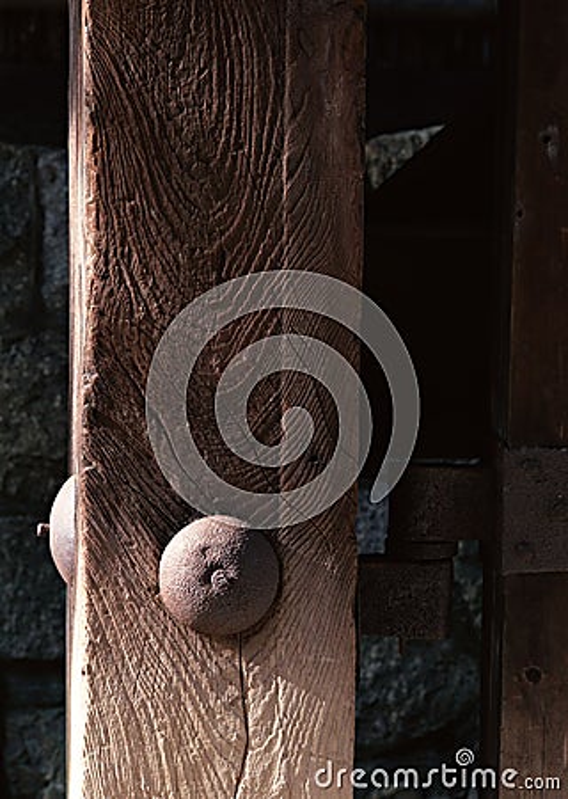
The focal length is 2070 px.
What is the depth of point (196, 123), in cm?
138.3
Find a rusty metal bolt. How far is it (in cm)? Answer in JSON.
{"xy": [219, 576], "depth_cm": 138.5}
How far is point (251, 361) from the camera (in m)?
1.399
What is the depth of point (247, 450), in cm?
140.1
